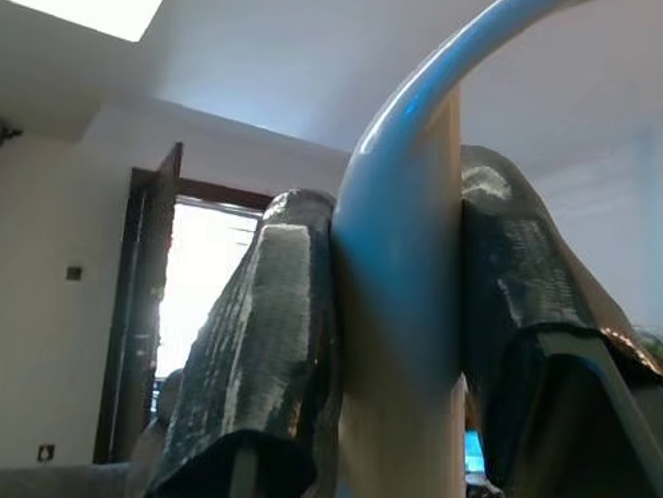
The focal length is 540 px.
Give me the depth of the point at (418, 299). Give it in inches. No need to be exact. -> 3
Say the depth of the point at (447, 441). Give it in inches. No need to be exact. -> 4
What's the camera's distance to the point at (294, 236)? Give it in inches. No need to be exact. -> 3
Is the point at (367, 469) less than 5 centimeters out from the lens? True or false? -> false
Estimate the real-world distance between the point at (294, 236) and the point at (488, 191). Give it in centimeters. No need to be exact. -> 3
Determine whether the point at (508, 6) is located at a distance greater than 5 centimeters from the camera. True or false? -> true
